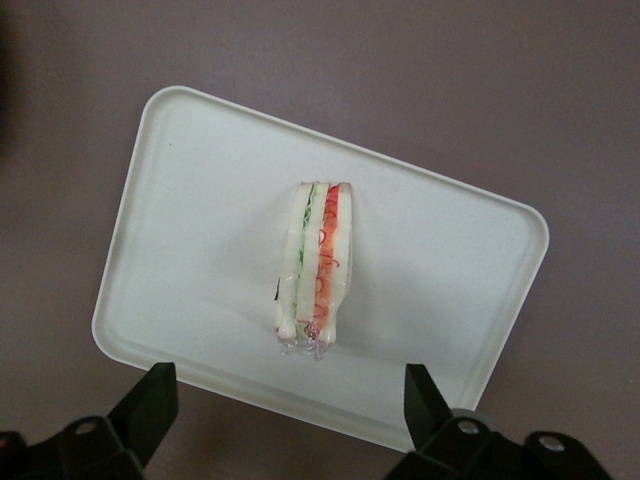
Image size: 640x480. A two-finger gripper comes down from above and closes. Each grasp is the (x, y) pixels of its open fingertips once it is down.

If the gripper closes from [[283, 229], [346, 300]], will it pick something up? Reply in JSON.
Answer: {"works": false, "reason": "slips"}

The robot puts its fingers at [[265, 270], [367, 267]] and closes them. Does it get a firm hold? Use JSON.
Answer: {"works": true}

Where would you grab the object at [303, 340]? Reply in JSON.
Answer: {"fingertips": [[268, 259], [362, 270]]}

